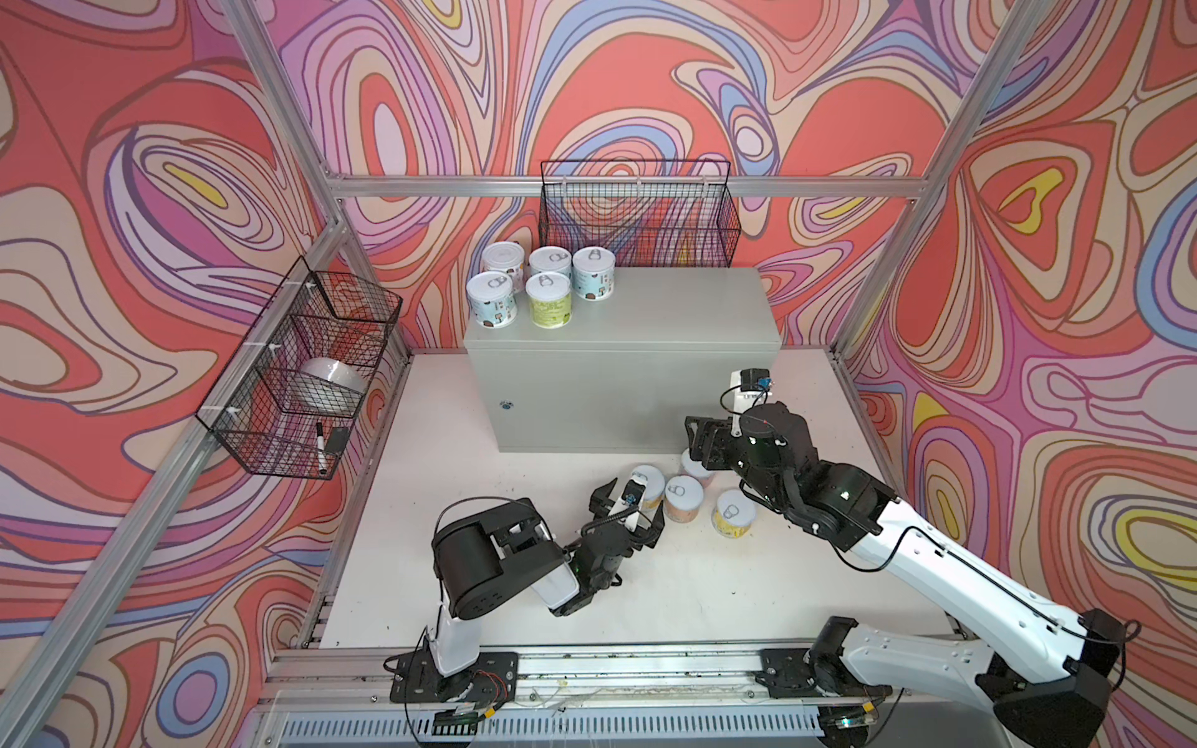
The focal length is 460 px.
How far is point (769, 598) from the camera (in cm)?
83.8
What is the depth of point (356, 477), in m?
1.04
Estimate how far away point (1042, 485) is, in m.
0.70
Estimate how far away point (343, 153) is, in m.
0.88
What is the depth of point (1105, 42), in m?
0.61
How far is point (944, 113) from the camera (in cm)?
84.3
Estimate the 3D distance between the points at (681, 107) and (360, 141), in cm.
60.4
